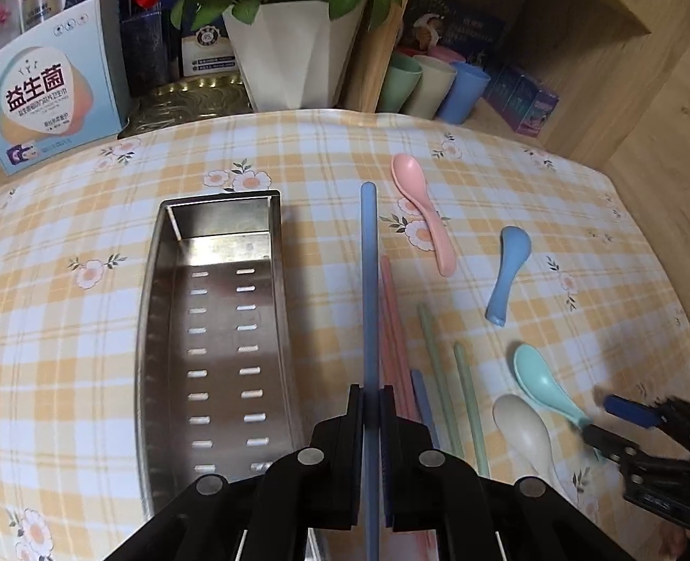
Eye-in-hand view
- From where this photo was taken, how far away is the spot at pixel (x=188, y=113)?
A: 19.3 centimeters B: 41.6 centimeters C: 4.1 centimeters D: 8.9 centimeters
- B
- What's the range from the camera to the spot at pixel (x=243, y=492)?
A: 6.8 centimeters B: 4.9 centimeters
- A
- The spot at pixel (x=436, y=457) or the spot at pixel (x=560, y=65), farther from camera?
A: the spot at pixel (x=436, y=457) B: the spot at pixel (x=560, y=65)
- B
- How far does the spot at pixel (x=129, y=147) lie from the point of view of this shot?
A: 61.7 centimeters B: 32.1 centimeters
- B
